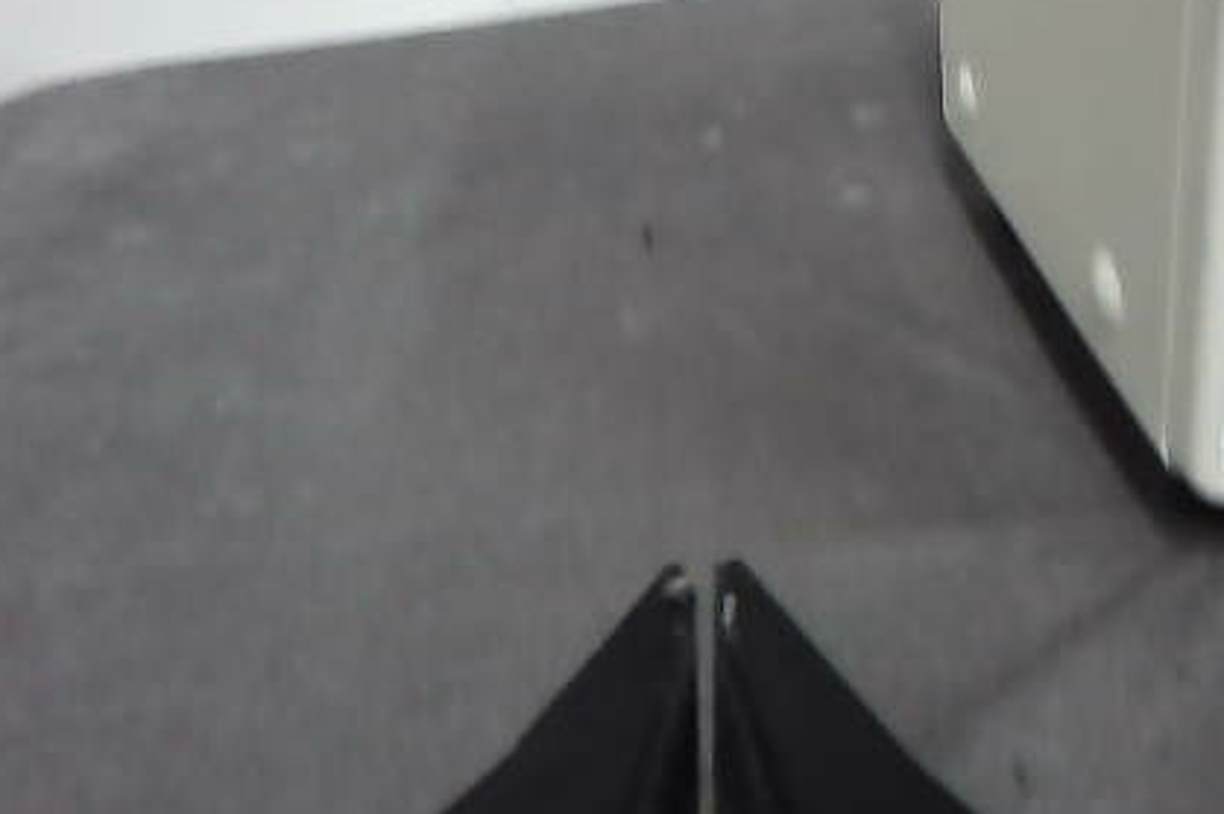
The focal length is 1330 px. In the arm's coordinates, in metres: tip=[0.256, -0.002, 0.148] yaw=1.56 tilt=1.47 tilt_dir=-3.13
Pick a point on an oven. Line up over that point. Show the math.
Oven: at (1128, 21)
Going straight down, the gripper lands: below the picture
Offset right in the picture ≈ 0.085 m
Offset up in the picture ≈ 0.156 m
Picture right, in the arm's axes = (cos(yaw), sin(yaw)) = (cos(1.56), sin(1.56)) = (0.011, 1.000)
Picture up, in the arm's axes = (-sin(yaw), cos(yaw)) = (-1.000, 0.011)
Move = offset right · picture right + offset up · picture up = 0.085 · (0.011, 1.000) + 0.156 · (-1.000, 0.011) = (-0.155, 0.087) m
Goal = tip + move = (0.256, -0.002) + (-0.155, 0.087) = (0.101, 0.085) m
Length of the move = √((-0.155)² + 0.087²) = 0.178 m
Lined up already (within 0.02 m)? 0.178 ≥ 0.02, so no
